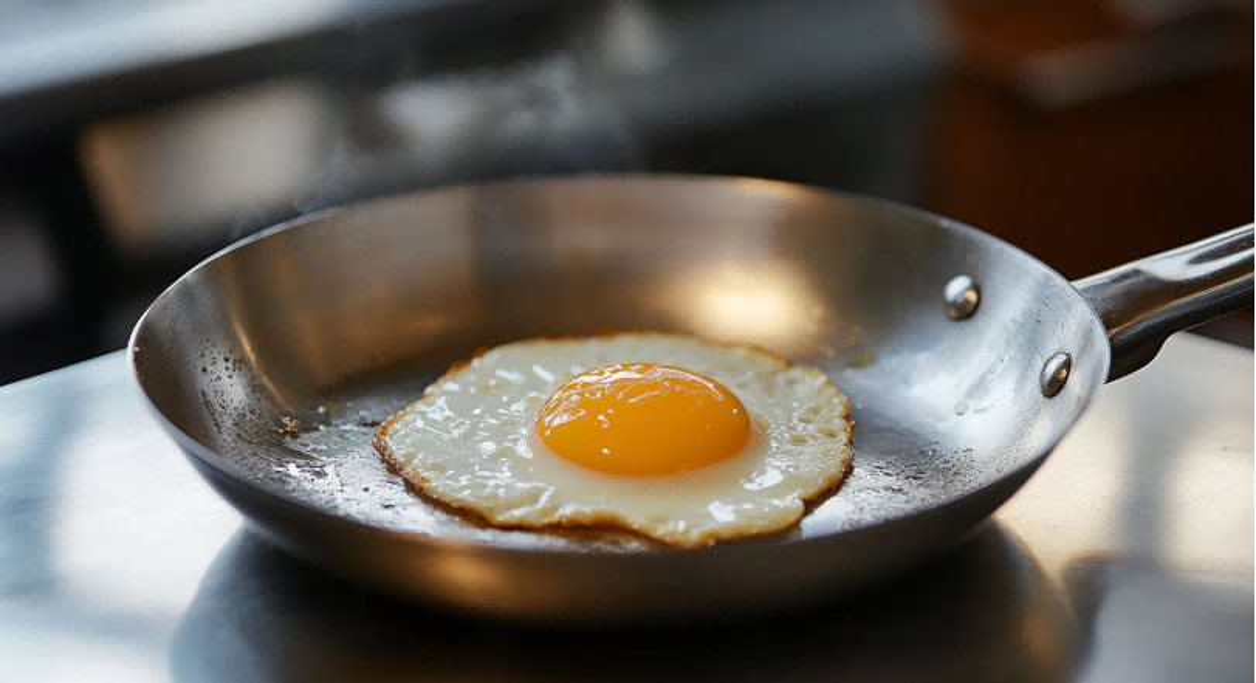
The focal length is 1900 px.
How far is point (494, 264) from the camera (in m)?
0.514
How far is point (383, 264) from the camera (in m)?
0.501
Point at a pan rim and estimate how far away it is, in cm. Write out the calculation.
Position in the image: (569, 552)
Endpoints: (135, 381), (1111, 358)
Apparent size = √((1111 - 135)² + (381 - 358)²) = 976 px
True size ≈ 18.3 cm
Depth = focal length · true size / apparent size = 1900 · 18.3 / 976 = 35.6 cm
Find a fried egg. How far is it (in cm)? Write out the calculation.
Position in the image: (626, 435)
Endpoints: (375, 435), (849, 440)
Apparent size = √((849 - 375)² + (440 - 435)²) = 474 px
True size ≈ 11.0 cm
Depth = focal length · true size / apparent size = 1900 · 11.0 / 474 = 44.1 cm
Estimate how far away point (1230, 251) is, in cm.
43.7
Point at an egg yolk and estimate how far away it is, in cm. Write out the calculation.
Position in the image: (643, 420)
Endpoints: (536, 418), (748, 422)
Apparent size = √((748 - 536)² + (422 - 418)²) = 212 px
True size ≈ 4.9 cm
Depth = focal length · true size / apparent size = 1900 · 4.9 / 212 = 43.9 cm
